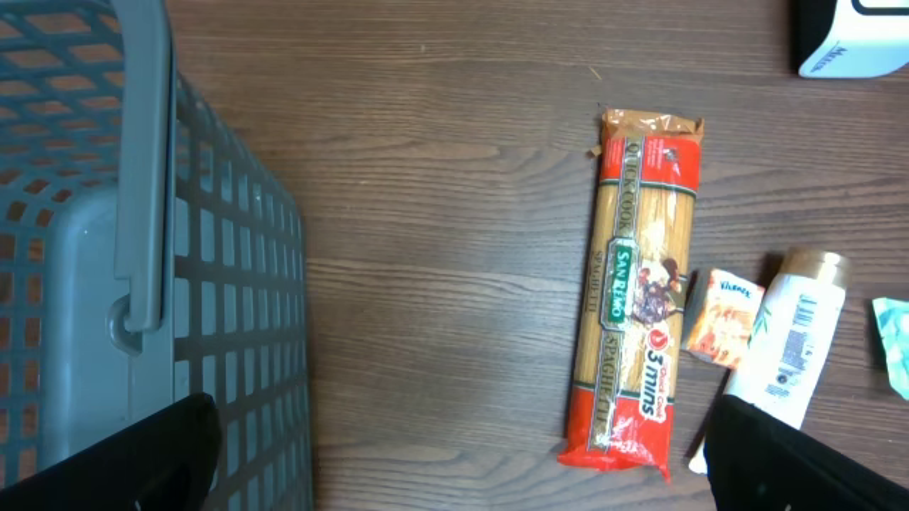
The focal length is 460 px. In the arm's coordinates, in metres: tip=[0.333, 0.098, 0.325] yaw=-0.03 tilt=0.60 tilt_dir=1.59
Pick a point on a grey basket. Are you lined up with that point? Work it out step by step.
Grey basket: pixel (152, 281)
Spot straight below the gripper: (466, 344)
Error right in the image ≈ -0.106 m
Error up in the image ≈ 0.033 m
Image right, in the arm's axes = (cos(yaw), sin(yaw)) = (cos(-0.03), sin(-0.03)) = (1.000, -0.030)
Image up, in the arm's axes = (-sin(yaw), cos(yaw)) = (0.030, 1.000)
Move = error right × image right + error up × image up = -0.106 × (1.000, -0.030) + 0.033 × (0.030, 1.000) = (-0.105, 0.036) m
Target = tip + move = (0.333, 0.098) + (-0.105, 0.036) = (0.228, 0.134) m
Distance to move = √((-0.105)² + 0.036²) = 0.111 m
Lined up (within 0.02 m)? 0.111 ≥ 0.02, so no
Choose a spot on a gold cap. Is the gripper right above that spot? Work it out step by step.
Gold cap: pixel (818, 264)
Spot straight below the gripper: (466, 344)
Error right in the image ≈ 0.286 m
Error up in the image ≈ 0.068 m
Image right, in the arm's axes = (cos(yaw), sin(yaw)) = (cos(-0.03), sin(-0.03)) = (1.000, -0.030)
Image up, in the arm's axes = (-sin(yaw), cos(yaw)) = (0.030, 1.000)
Move = error right × image right + error up × image up = 0.286 × (1.000, -0.030) + 0.068 × (0.030, 1.000) = (0.288, 0.059) m
Target = tip + move = (0.333, 0.098) + (0.288, 0.059) = (0.621, 0.157) m
Distance to move = √(0.288² + 0.059²) = 0.294 m
Lined up (within 0.02 m)? 0.294 ≥ 0.02, so no
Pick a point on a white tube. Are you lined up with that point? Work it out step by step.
White tube: pixel (774, 378)
Spot straight below the gripper: (466, 344)
Error right in the image ≈ 0.254 m
Error up in the image ≈ -0.024 m
Image right, in the arm's axes = (cos(yaw), sin(yaw)) = (cos(-0.03), sin(-0.03)) = (1.000, -0.030)
Image up, in the arm's axes = (-sin(yaw), cos(yaw)) = (0.030, 1.000)
Move = error right × image right + error up × image up = 0.254 × (1.000, -0.030) + (-0.024) × (0.030, 1.000) = (0.253, -0.032) m
Target = tip + move = (0.333, 0.098) + (0.253, -0.032) = (0.586, 0.066) m
Distance to move = √(0.253² + (-0.032)²) = 0.255 m
Lined up (within 0.02 m)? 0.255 ≥ 0.02, so no
